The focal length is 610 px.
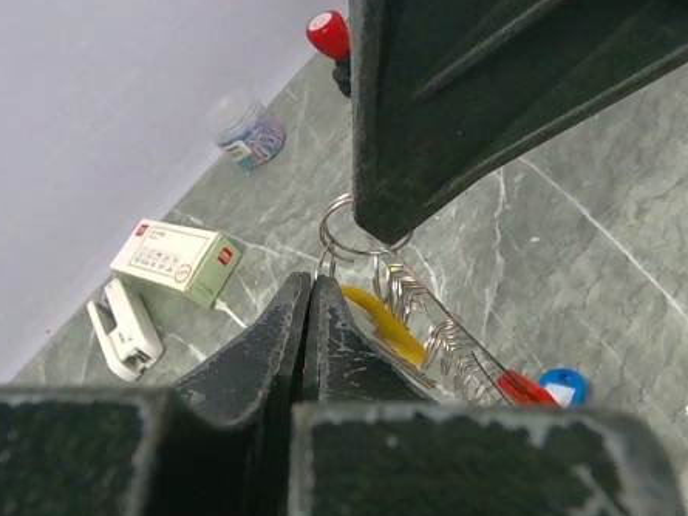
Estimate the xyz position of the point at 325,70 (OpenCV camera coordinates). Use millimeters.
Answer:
(-19, -195, 618)

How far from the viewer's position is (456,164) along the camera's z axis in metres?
0.13

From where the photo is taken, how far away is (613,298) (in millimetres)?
330

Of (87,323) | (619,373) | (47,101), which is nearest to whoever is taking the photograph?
(619,373)

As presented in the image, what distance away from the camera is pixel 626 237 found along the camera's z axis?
34.5 centimetres

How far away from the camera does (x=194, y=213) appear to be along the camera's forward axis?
1.941 feet

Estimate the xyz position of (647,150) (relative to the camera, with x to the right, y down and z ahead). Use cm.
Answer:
(18.7, -6.6, 36.9)

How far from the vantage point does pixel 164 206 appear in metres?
0.64

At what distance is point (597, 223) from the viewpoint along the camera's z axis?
36.0 cm

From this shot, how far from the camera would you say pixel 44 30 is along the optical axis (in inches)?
20.16

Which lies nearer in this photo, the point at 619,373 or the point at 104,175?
the point at 619,373

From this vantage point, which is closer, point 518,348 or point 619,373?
point 619,373

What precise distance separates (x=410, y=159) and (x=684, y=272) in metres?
0.25

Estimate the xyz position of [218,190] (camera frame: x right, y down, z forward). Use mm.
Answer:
(-123, -66, 592)

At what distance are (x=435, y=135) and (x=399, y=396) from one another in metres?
0.06

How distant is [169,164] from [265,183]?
0.14 m

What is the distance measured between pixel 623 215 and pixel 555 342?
88mm

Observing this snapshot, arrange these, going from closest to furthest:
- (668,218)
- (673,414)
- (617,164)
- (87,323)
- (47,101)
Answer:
(673,414) < (668,218) < (617,164) < (47,101) < (87,323)

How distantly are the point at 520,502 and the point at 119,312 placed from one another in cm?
52.0

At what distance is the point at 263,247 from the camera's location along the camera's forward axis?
50.7 cm

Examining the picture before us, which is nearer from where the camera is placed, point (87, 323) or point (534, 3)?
point (534, 3)

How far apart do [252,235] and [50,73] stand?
236 millimetres

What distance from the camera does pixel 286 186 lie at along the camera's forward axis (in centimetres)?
54.0
